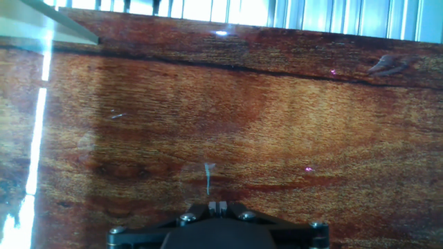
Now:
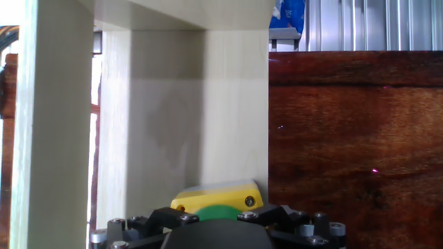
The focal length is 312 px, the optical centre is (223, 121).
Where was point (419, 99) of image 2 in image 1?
[303, 93]
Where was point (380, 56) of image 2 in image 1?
[260, 33]
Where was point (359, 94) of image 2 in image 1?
[228, 80]
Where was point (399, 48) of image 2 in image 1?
[286, 25]
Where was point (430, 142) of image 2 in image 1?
[309, 148]
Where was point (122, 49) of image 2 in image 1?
out of view
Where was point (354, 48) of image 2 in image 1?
[229, 19]
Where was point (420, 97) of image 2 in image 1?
[304, 90]
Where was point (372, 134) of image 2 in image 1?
[239, 132]
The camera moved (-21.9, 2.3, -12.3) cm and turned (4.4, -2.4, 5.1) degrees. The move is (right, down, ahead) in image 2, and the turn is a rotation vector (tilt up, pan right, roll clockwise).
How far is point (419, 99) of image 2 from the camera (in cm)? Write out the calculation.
Same point in image 1: (303, 93)
Lens distortion: small
Corrected for the turn = (303, 93) rotated by (-4.4, 2.4, -5.1) degrees = (315, 109)
Disparity in x = 315 − 419 = -104 px
Pixels from centre = 315 − 223 = 92 px
Depth = (focal length × move right − pixels from centre × move ahead) ÷ disparity = (312 × (-21.9) − 92 × (-12.3)) ÷ (-104) = (-6832.8 − (-1131.6)) ÷ (-104) = -5701.2 ÷ (-104) = 54.8 cm
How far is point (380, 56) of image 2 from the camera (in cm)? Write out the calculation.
Same point in image 1: (260, 33)
Lens distortion: small
Corrected for the turn = (260, 33) rotated by (-4.4, 2.4, -5.1) degrees = (266, 54)
Disparity in x = 266 − 380 = -114 px
Pixels from centre = 266 − 223 = 43 px
Depth = (focal length × move right − pixels from centre × move ahead) ÷ disparity = (312 × (-21.9) − 43 × (-12.3)) ÷ (-114) = (-6832.8 − (-528.9)) ÷ (-114) = -6303.9 ÷ (-114) = 55.3 cm
